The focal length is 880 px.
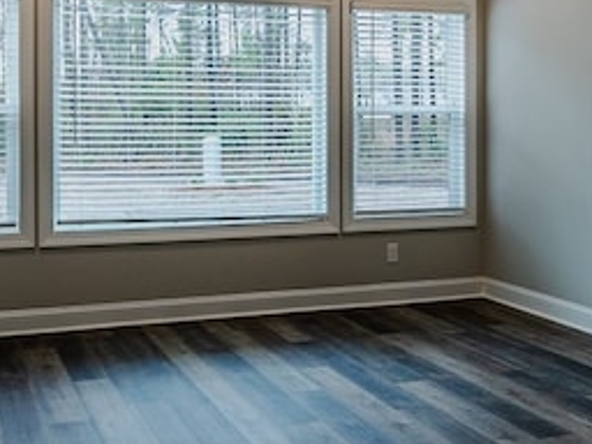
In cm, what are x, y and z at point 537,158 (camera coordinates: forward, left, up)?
(574, -155, 42)

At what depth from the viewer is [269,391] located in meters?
4.19

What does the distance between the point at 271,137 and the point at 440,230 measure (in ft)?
4.61

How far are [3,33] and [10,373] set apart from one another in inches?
74.7

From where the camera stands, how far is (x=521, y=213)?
5927 mm

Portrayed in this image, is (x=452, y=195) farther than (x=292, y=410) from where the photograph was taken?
Yes

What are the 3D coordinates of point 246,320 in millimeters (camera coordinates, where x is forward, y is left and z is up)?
(5560, 314, -597)

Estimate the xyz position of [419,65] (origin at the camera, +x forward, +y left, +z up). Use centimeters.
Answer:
(600, -84, 107)

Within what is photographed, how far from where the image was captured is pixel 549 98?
18.3 feet

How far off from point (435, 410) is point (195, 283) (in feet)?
6.62

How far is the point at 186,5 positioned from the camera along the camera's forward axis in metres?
5.30

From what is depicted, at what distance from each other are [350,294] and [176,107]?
1716mm

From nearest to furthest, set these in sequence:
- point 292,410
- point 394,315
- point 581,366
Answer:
point 292,410, point 581,366, point 394,315

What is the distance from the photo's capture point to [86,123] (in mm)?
5122

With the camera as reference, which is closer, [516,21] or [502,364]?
[502,364]

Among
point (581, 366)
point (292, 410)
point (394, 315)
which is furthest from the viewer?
point (394, 315)

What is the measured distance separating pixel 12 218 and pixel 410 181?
2.63 metres

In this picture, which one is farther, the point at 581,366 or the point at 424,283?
the point at 424,283

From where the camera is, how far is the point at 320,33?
568cm

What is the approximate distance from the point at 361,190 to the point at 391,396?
2.02 meters

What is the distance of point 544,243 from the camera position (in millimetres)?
5737

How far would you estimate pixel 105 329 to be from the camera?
5.24m

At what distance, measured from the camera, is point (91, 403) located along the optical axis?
3970 mm
